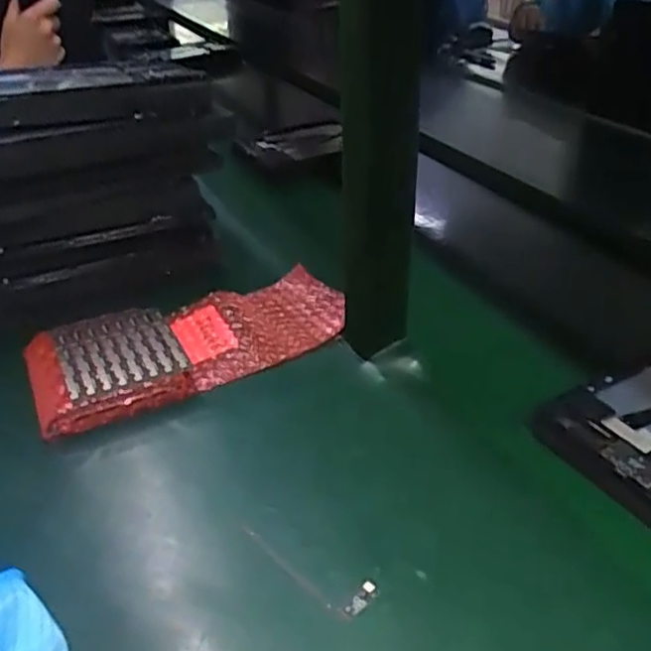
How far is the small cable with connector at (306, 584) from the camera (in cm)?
38.7
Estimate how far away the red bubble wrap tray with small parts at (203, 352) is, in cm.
56.6
